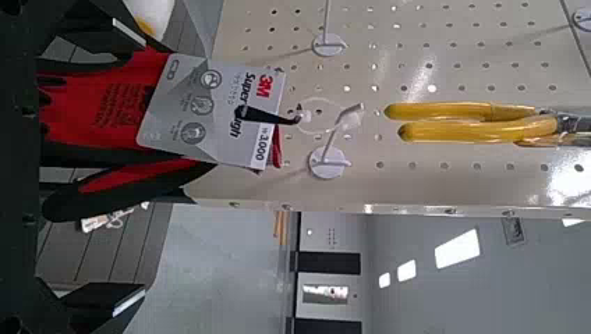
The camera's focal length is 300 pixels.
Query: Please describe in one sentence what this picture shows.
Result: The picture, which appears turned on its side, shows red and black work gloves with a printed card and a yellow-handled tool at a perforated display board, with part of a black gripper at the edge.
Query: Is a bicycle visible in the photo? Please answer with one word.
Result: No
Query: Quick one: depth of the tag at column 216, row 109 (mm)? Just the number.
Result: 205
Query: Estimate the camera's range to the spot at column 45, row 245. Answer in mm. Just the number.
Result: 443
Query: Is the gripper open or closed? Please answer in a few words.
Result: The gripper is open.
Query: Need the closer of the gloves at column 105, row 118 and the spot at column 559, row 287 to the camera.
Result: gloves at column 105, row 118
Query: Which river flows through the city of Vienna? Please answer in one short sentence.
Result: The Danube flows through Vienna.
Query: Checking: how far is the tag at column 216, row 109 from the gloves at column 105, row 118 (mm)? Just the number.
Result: 75
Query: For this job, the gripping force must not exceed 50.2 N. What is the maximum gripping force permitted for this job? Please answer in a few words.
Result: 50.2 N
